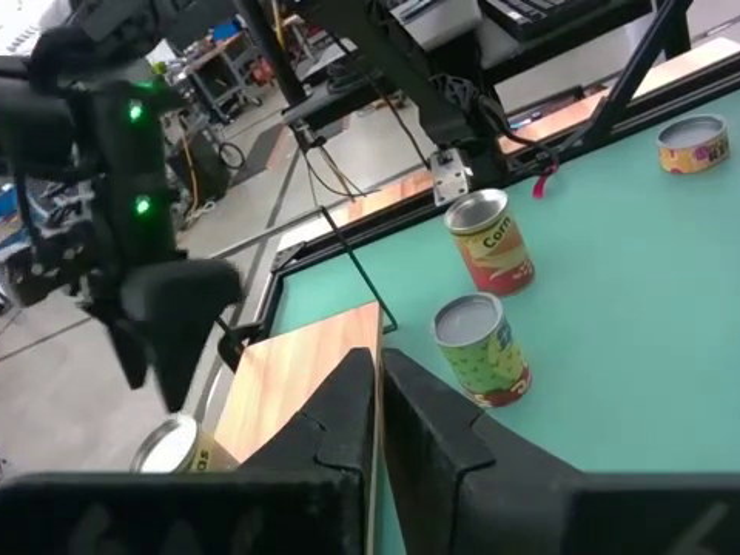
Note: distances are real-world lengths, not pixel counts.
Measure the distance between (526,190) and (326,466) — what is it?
68.5 centimetres

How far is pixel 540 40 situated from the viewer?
0.982m

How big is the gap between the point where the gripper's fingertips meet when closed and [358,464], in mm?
50

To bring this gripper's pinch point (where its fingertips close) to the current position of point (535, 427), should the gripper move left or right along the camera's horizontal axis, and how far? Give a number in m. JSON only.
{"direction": "right", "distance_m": 0.135}

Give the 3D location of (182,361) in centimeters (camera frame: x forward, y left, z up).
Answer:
(30.4, 11.8, -5.3)

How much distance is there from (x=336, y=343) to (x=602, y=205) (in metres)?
0.345

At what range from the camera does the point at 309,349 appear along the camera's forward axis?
57.8 cm

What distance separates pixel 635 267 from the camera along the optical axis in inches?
19.89

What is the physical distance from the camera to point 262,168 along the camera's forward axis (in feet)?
15.338

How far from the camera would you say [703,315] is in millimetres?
431

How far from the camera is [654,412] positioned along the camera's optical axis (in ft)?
1.265

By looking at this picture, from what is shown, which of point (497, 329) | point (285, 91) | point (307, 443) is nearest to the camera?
point (307, 443)

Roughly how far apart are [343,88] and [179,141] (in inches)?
161.38

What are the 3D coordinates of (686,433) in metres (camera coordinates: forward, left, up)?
(0.363, -0.220, -0.109)

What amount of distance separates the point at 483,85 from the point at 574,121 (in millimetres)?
327

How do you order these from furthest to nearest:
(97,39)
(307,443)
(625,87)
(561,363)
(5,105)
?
(625,87)
(561,363)
(97,39)
(5,105)
(307,443)

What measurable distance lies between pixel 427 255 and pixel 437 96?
0.205 meters

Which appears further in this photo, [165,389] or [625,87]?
[625,87]

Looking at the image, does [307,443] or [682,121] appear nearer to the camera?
[307,443]

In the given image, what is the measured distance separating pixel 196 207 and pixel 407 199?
4330 millimetres

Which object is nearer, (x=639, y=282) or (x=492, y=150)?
(x=639, y=282)

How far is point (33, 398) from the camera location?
322.7 centimetres

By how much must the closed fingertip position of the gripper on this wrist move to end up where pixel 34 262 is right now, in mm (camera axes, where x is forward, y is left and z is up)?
(154, 189, 28)

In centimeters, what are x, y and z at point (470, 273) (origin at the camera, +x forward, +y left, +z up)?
(56.3, -11.0, 0.4)

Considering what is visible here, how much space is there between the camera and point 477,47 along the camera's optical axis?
104.1 cm

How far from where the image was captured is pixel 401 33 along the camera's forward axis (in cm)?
54.3

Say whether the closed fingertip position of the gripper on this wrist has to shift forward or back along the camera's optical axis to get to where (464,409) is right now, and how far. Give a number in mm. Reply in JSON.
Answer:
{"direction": "back", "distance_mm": 33}
